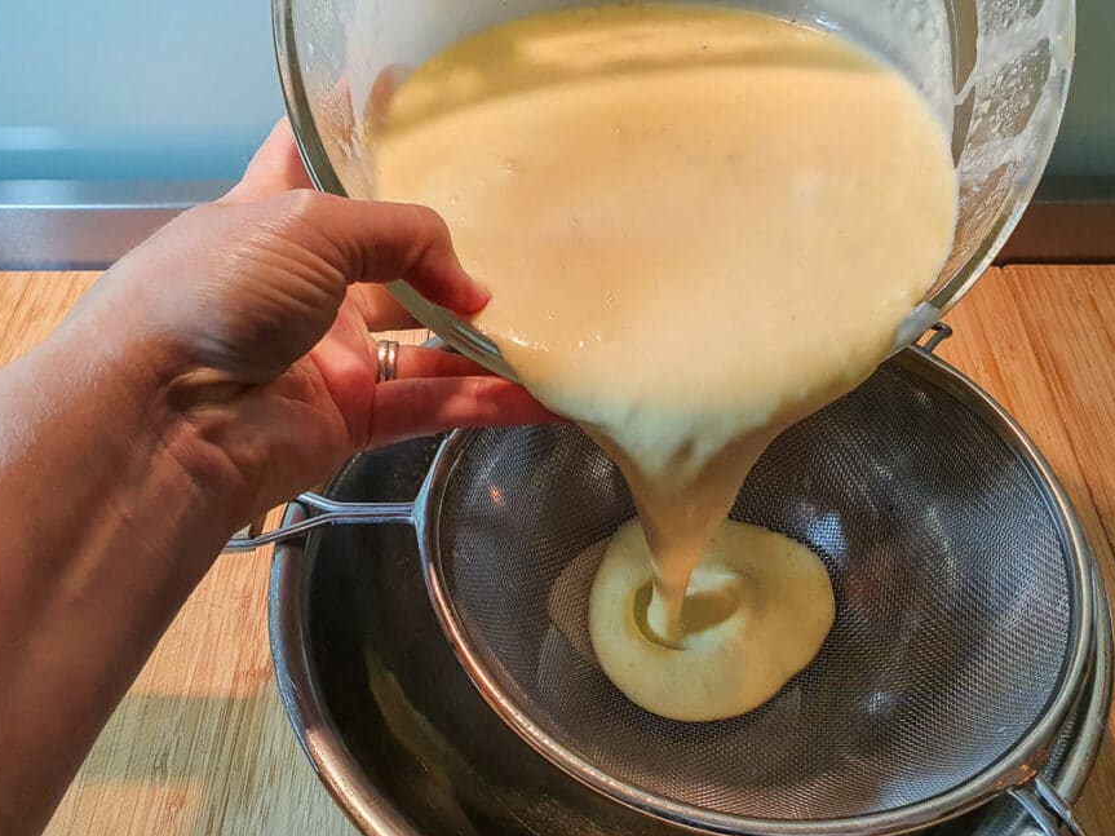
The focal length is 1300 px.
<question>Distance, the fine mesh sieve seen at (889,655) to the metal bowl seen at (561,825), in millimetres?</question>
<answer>134 millimeters.</answer>
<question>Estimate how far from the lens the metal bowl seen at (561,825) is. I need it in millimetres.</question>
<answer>403 millimeters.</answer>
